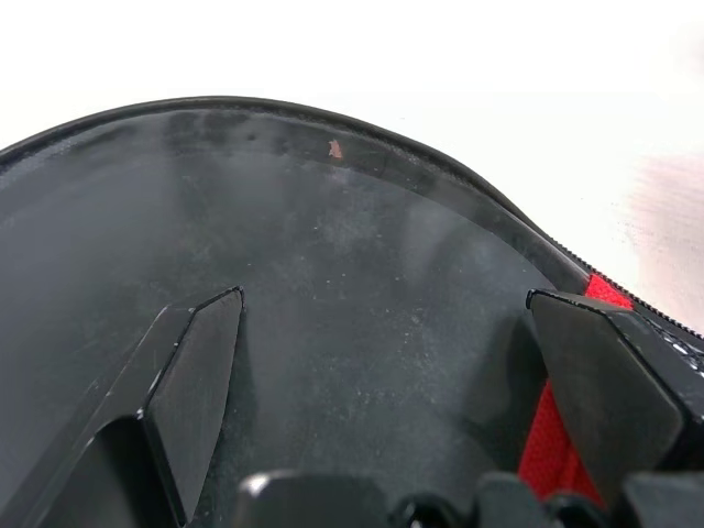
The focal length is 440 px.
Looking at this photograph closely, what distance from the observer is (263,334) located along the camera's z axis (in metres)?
0.106

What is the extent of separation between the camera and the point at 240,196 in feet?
0.449

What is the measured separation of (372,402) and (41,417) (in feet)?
0.236

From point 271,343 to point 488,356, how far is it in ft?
0.173

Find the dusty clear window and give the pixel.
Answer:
[364,241]

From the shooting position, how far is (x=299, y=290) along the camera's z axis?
0.378ft

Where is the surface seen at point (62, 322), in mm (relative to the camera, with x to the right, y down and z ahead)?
(-72, 14, 107)

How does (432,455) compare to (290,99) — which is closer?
(432,455)

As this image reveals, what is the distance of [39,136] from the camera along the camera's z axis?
0.144 metres

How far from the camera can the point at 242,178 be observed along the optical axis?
14.2cm

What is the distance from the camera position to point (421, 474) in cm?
8.8

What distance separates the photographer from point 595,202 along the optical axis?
0.149 metres

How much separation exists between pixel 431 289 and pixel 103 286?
8.7cm

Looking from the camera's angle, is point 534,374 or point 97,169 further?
point 97,169

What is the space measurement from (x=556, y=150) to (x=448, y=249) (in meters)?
0.077

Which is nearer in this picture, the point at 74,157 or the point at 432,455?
the point at 432,455

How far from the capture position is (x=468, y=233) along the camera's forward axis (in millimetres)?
126

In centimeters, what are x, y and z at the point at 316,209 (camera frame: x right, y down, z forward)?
(-1.1, -1.8, 13.4)
